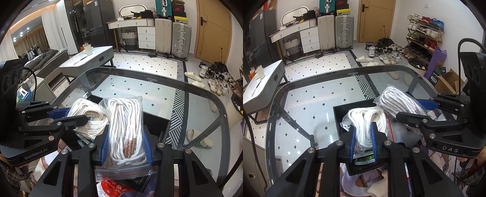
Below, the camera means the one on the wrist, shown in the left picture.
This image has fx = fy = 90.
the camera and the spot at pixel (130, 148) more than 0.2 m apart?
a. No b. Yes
a. No
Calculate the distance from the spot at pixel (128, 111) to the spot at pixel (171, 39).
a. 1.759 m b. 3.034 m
a. 1.759 m
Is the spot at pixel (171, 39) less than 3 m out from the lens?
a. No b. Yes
b. Yes
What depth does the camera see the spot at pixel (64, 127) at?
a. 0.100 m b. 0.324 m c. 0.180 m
a. 0.100 m
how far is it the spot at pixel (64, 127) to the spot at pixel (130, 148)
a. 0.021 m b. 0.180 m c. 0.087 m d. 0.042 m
c. 0.087 m
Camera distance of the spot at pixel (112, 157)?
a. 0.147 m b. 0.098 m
b. 0.098 m
